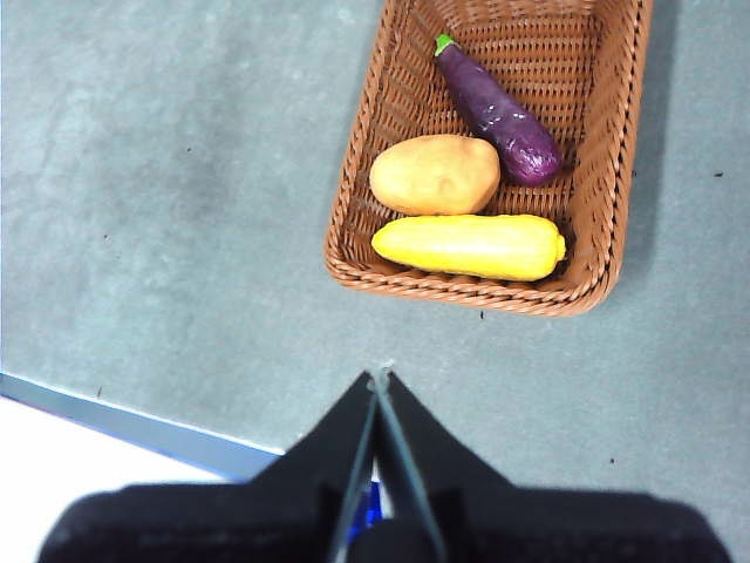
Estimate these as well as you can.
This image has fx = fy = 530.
1. How many m is the purple eggplant from the camera along each axis? The axes are x forward, y left, z up; give signed x, y, z.
(0.372, -0.079, 0.114)
2. Using the camera axes x forward, y left, z up, what are the x, y, z coordinates of the potato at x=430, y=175 in m?
(0.358, -0.031, 0.071)
